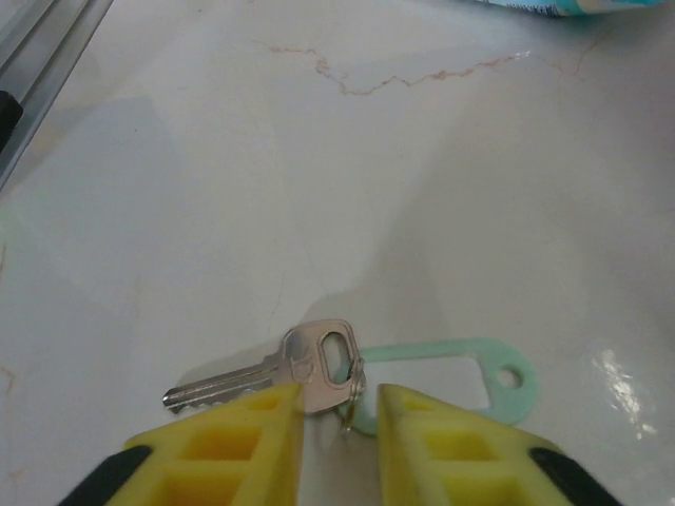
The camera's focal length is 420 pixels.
the key seen at column 277, row 369 camera distance - 110 mm
the surface at column 181, row 193 camera distance - 159 mm
the surface at column 437, row 409 camera distance - 76 mm
the surface at column 650, row 176 camera distance - 137 mm
